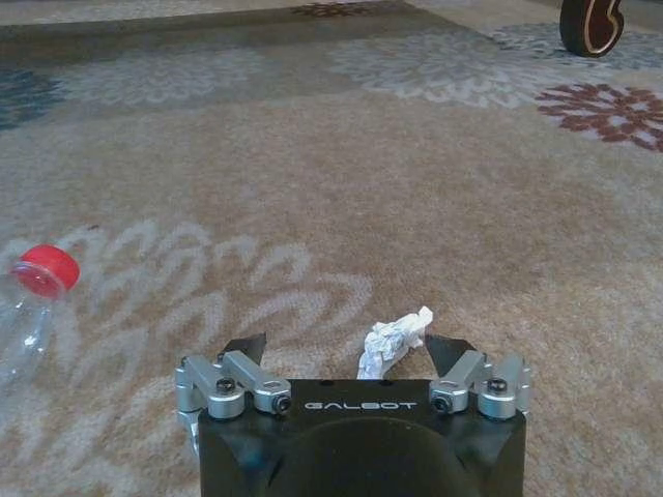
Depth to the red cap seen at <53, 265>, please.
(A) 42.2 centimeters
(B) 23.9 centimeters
B
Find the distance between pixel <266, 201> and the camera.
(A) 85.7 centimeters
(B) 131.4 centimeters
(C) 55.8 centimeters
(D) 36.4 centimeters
D
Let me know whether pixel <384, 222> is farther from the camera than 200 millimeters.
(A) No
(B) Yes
B
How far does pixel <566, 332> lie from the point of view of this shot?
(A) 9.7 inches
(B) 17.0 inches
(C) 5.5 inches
A
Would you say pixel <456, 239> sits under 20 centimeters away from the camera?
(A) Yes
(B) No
B
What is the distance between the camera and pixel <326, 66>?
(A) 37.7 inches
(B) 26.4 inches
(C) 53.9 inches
B
